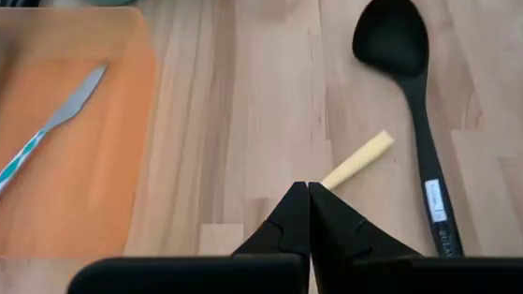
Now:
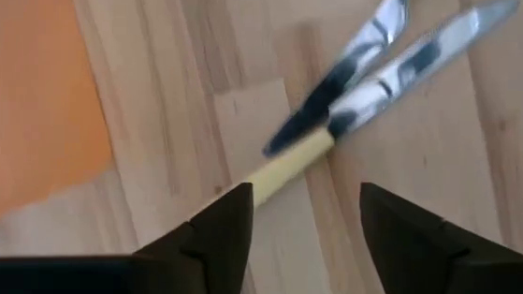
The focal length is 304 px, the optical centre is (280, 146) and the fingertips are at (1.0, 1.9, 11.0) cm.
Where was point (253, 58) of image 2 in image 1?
[229, 210]
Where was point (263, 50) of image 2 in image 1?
[237, 206]
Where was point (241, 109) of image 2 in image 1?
[216, 235]
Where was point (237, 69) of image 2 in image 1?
[219, 213]
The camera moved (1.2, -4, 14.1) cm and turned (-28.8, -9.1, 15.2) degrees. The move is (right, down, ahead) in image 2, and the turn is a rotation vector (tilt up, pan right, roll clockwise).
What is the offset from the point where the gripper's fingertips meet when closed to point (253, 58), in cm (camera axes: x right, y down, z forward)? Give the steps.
In image 1: (229, 210)
Lens distortion: small, but there's too little parallax to triangulate reliably
Estimated depth ≈ 16.7 cm
Right of the camera = (x − centre x) × depth / focal length = (253 − 280) × 16.7 / 304 = -1.5 cm
Down from the camera = (y − centre y) × depth / focal length = (58 − 146) × 16.7 / 304 = -4.8 cm
From the fingertips = (right, down, depth) − fingertips = (-1.5, -4.8, 16.7) − (1.0, 1.9, 11.0) = (-2.5, -6.7, 5.7) cm
Between the fingers? no
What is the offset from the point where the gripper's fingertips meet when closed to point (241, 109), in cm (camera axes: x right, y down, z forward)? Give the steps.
In image 1: (216, 235)
Lens distortion: small
Corrected for the turn = (216, 235) rotated by (28.8, 9.1, -15.2) degrees = (271, 87)
Disparity in x = 271 − 241 = 30 px
Pixels from centre = 271 − 280 = -9 px
Depth = (focal length × move right − pixels from centre × move ahead) / disparity = (304 × 1.2 − (-9) × 14.1) / 30 = (364.8 − (-126.9)) / 30 = 491.7 / 30 = 16.4 cm
Right of the camera = (x − centre x) × depth / focal length = (241 − 280) × 16.4 / 304 = -2.1 cm
Down from the camera = (y − centre y) × depth / focal length = (109 − 146) × 16.4 / 304 = -2.0 cm
From the fingertips = (right, down, depth) − fingertips = (-2.1, -2.0, 16.4) − (1.0, 1.9, 11.0) = (-3.1, -3.9, 5.4) cm
Between the fingers? no
